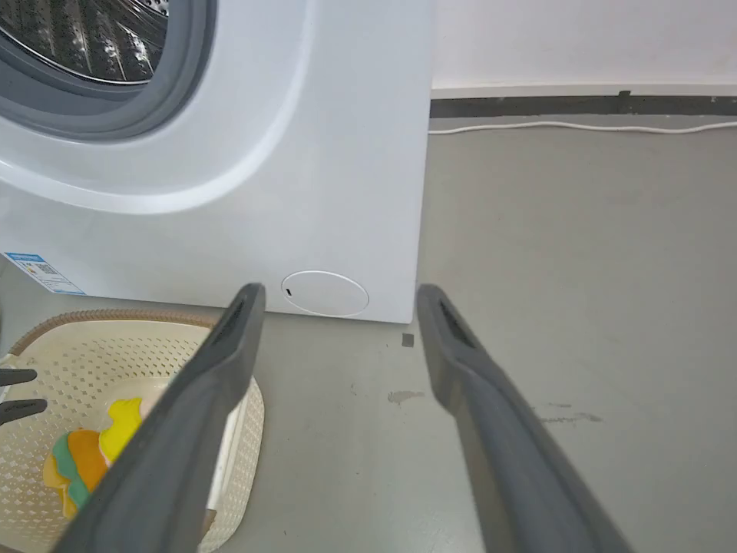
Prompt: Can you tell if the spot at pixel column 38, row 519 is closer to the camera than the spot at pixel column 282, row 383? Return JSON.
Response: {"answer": true}

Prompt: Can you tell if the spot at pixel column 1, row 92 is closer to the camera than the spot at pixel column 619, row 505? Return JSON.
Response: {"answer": true}

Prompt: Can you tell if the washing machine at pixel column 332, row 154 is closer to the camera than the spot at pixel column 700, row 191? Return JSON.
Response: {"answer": true}

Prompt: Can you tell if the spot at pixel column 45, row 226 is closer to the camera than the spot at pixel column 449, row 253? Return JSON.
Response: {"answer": true}

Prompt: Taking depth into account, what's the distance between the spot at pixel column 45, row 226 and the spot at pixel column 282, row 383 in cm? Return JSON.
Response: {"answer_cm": 36.3}

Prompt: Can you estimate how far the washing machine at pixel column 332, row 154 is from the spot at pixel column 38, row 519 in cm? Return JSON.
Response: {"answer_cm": 46.5}

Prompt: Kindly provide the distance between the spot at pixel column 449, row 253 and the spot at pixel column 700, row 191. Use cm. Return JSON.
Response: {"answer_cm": 43.7}

